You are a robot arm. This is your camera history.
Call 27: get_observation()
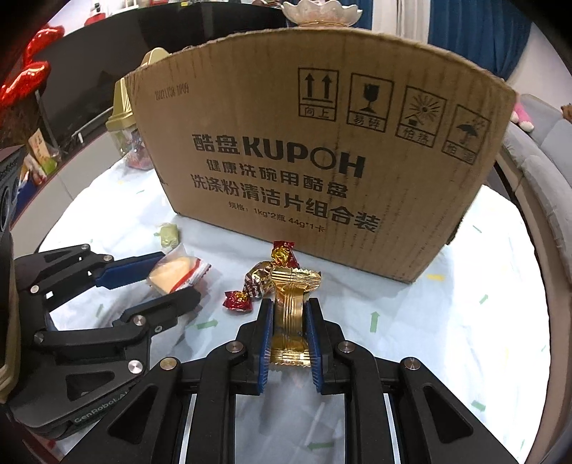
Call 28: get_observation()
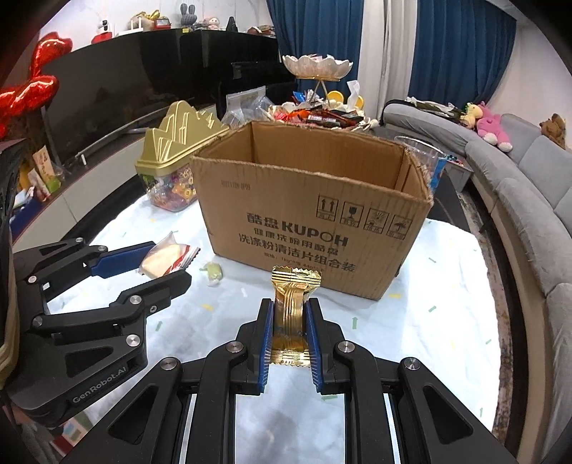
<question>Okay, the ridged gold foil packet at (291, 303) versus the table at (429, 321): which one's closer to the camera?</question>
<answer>the ridged gold foil packet</answer>
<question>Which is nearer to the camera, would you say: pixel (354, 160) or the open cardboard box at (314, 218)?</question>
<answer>the open cardboard box at (314, 218)</answer>
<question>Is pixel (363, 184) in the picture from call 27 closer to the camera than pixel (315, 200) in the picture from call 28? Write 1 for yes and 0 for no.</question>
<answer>1</answer>
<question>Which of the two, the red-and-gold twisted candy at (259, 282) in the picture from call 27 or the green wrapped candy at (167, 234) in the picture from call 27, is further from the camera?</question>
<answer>the green wrapped candy</answer>
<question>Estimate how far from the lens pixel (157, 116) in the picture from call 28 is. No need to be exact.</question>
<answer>roughly 123 cm</answer>
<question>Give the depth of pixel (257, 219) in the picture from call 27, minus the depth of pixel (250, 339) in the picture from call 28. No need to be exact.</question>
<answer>7 cm</answer>
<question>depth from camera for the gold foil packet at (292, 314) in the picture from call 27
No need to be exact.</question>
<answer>roughly 11 cm</answer>
